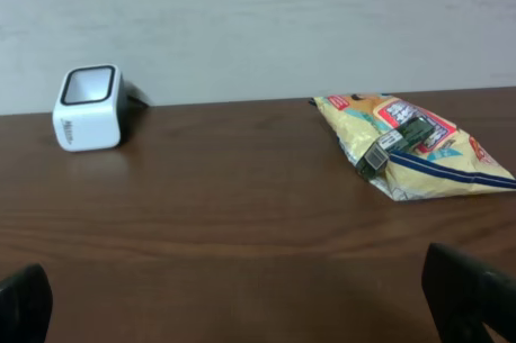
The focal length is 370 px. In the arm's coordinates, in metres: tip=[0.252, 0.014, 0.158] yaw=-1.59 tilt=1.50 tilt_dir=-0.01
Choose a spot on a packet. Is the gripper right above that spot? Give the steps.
Packet: at (447, 168)
Going straight down, the gripper lands: below the image
Error right in the image ≈ 0.198 m
Error up in the image ≈ 0.224 m
Image right, in the arm's axes = (cos(yaw), sin(yaw)) = (cos(-1.59), sin(-1.59)) = (-0.019, -1.000)
Image up, in the arm's axes = (-sin(yaw), cos(yaw)) = (1.000, -0.019)
Move = error right * image right + error up * image up = 0.198 * (-0.019, -1.000) + 0.224 * (1.000, -0.019) = (0.220, -0.202) m
Target = tip + move = (0.252, 0.014) + (0.220, -0.202) = (0.472, -0.188) m
Length of the move = sqrt(0.220^2 + (-0.202)^2) = 0.299 m
Lined up (within 0.02 m)? 0.299 >= 0.02, so no
